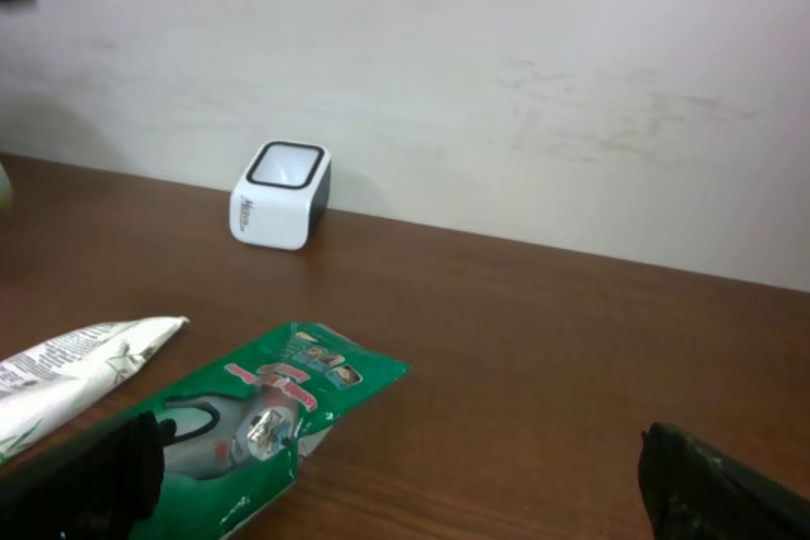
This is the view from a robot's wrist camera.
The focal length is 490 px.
Say whether the arm needs to shift left or right to align with the green packet at pixel 248,414.
1) left
2) right
1)
From the fingertips, how far forward (along the gripper axis) is the green packet at pixel 248,414?
1) 15.6 cm
2) 25.1 cm
1)
